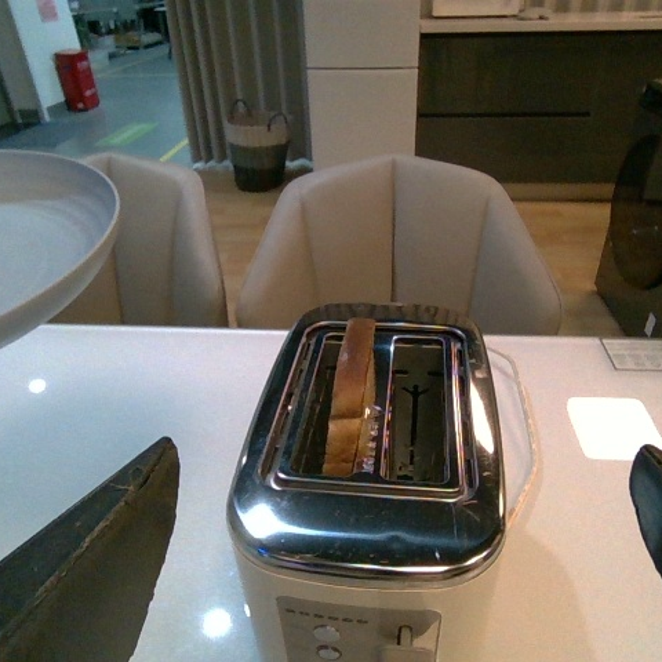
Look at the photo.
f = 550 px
Input: What is the forward (approach-axis) distance from the jaw tips to the toaster at (359, 553) (inches)?
Output: about 4.2 inches
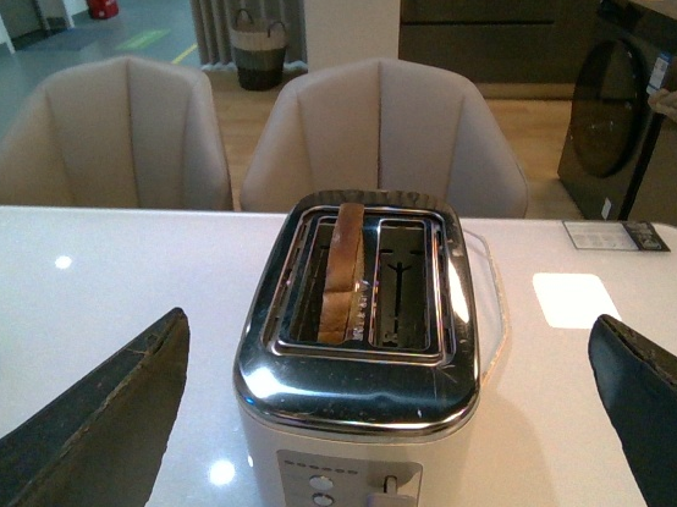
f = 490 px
Input: What is the forward (approach-axis) distance from the jaw tips to the bread at (346, 269) (inches)?
Output: about 7.5 inches
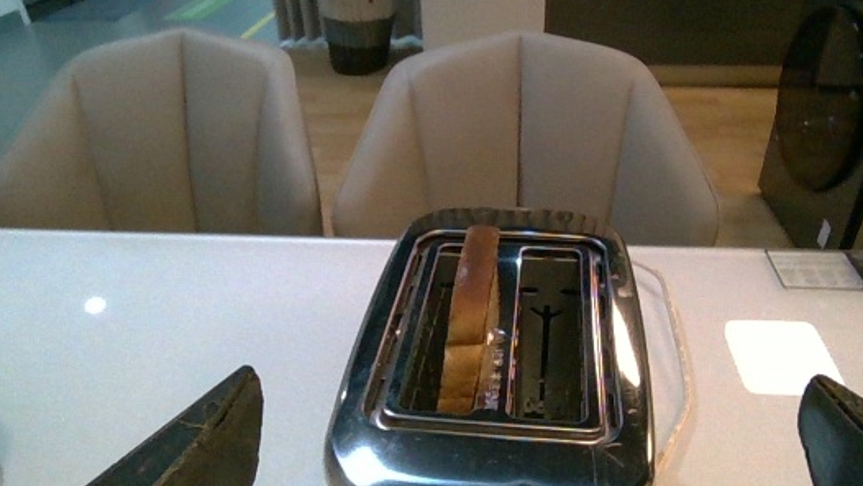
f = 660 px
Input: What is the forward (approach-axis) distance from the jaw tips to the toaster at (501, 453) (inches)?
Output: about 5.1 inches
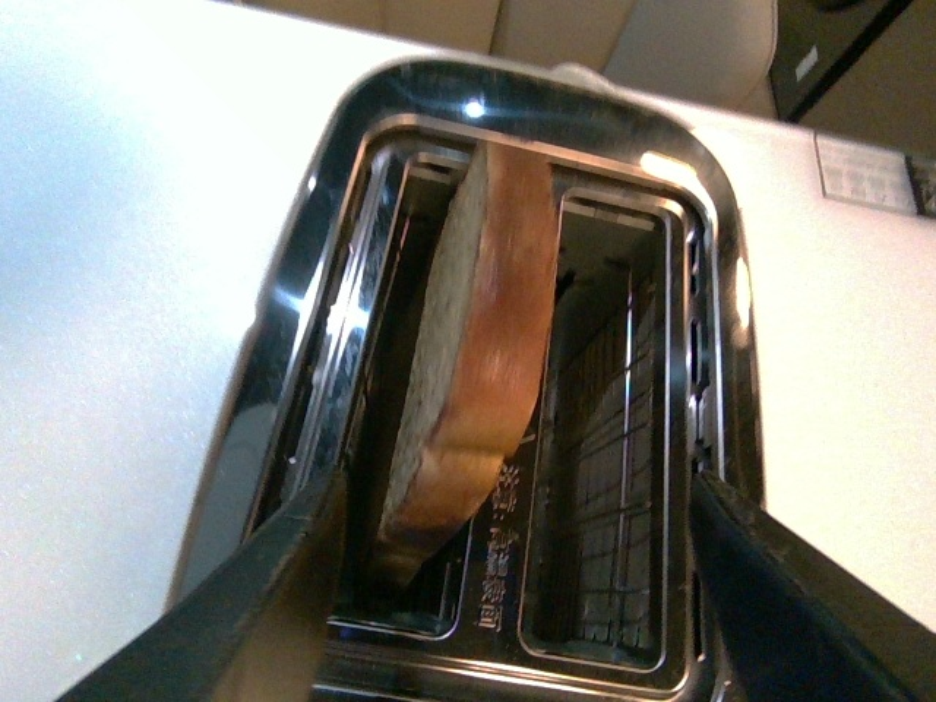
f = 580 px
Input: What is the forward (approach-axis) distance from the jaw tips to the toaster at (366, 132) (inches)?
Output: about 5.2 inches
